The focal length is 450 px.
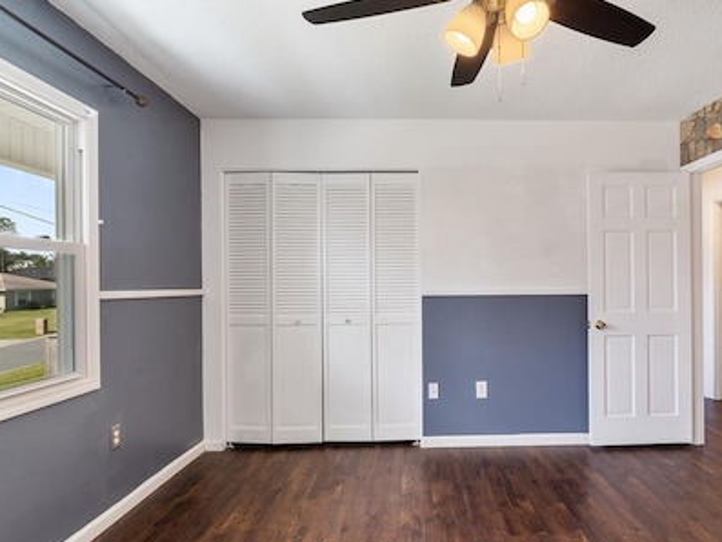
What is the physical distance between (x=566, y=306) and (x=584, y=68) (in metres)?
1.66

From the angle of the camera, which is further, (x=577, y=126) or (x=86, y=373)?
(x=577, y=126)

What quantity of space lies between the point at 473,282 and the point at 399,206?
808 millimetres

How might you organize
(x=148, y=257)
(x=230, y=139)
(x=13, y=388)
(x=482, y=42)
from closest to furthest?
(x=482, y=42) → (x=13, y=388) → (x=148, y=257) → (x=230, y=139)

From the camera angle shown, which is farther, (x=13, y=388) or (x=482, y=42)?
(x=13, y=388)

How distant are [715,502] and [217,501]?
9.18 ft

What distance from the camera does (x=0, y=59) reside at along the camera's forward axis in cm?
201

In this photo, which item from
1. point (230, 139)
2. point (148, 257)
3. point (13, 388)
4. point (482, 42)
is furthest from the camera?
point (230, 139)

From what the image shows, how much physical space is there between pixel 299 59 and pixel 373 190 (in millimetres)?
1113

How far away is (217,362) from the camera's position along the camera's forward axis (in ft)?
11.6

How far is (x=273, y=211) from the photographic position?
3.52 metres

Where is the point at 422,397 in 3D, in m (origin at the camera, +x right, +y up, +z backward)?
(0.49, -0.96, -3.31)

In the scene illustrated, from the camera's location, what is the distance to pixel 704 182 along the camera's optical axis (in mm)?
4220

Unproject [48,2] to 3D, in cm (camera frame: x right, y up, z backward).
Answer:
(-132, 116, -224)

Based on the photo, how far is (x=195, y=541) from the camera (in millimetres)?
2268

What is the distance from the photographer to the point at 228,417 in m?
3.53

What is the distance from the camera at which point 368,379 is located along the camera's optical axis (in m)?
3.38

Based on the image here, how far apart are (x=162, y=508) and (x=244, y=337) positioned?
123cm

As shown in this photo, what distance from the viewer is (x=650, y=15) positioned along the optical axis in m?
1.88

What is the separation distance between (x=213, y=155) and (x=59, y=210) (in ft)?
4.51

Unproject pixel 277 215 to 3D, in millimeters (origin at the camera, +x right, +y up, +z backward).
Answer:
(-582, 407, -3513)

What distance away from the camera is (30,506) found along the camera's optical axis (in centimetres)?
205
